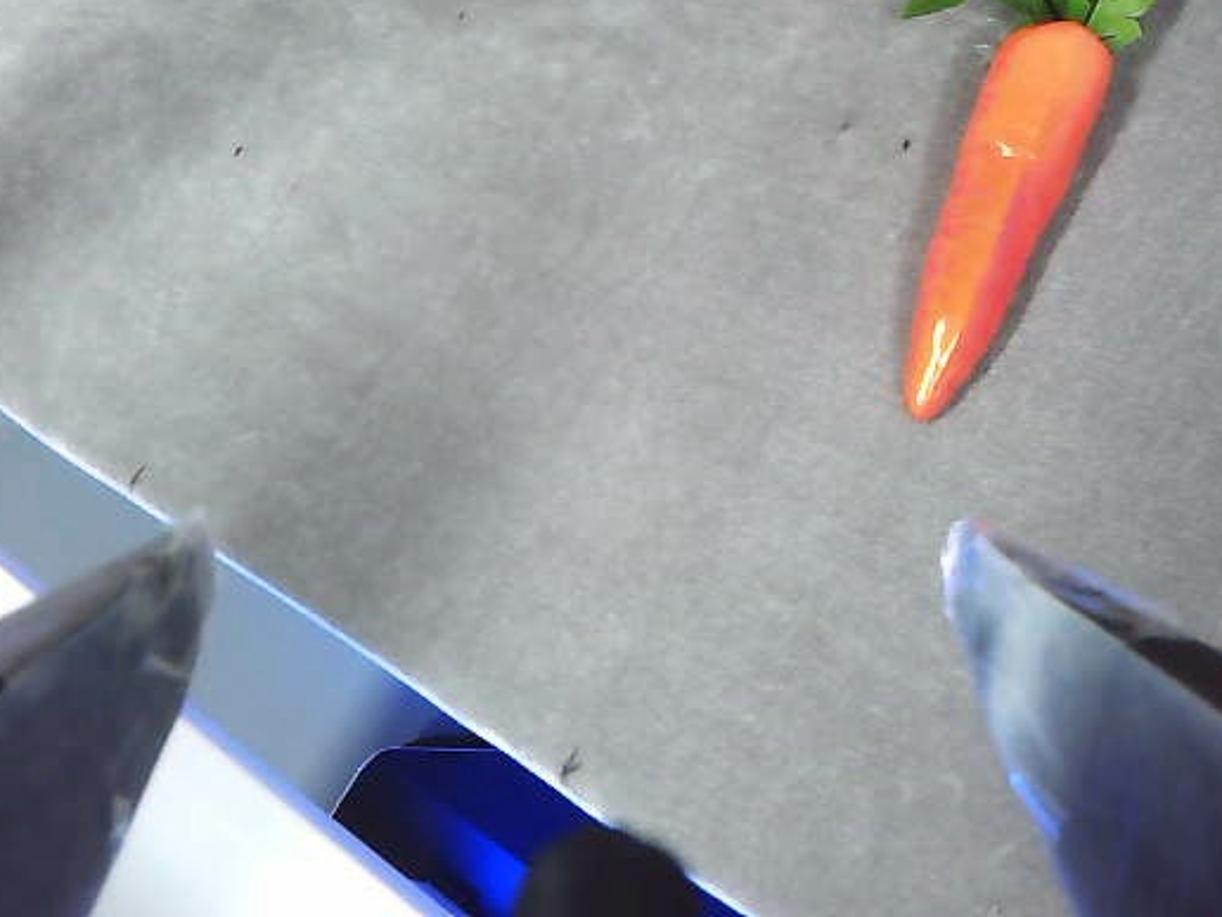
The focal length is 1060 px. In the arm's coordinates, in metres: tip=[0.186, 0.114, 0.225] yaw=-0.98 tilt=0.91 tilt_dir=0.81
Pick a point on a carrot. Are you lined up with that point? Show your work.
Carrot: at (1083, 3)
Spot straight below the gripper: (773, 777)
Offset right in the image ≈ 0.127 m
Offset up in the image ≈ 0.240 m
Image right, in the arm's axes = (cos(yaw), sin(yaw)) = (cos(-0.98), sin(-0.98)) = (0.557, -0.830)
Image up, in the arm's axes = (-sin(yaw), cos(yaw)) = (0.830, 0.557)
Move = offset right · image right + offset up · image up = 0.127 · (0.557, -0.830) + 0.240 · (0.830, 0.557) = (0.270, 0.028) m
New position = tip + move = (0.186, 0.114) + (0.270, 0.028) = (0.456, 0.142) m
Length of the move = √(0.270² + 0.028²) = 0.271 m
Lined up (within 0.02 m)? 0.271 ≥ 0.02, so no
